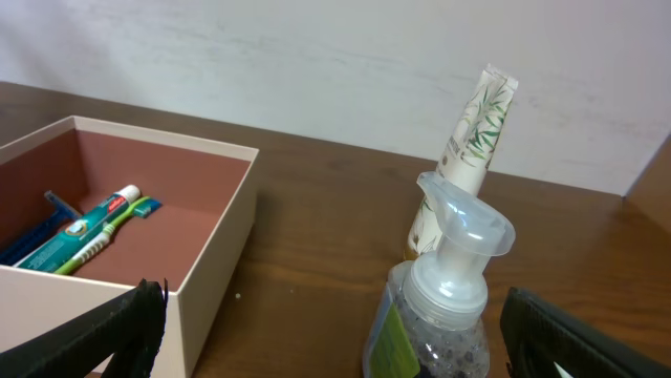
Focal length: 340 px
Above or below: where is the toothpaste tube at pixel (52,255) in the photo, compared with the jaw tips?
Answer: above
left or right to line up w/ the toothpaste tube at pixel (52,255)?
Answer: left
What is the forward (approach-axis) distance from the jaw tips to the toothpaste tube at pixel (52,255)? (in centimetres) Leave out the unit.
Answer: 15.5
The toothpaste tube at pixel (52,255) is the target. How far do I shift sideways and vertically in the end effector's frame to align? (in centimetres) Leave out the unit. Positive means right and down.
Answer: [-23.1, 9.5]
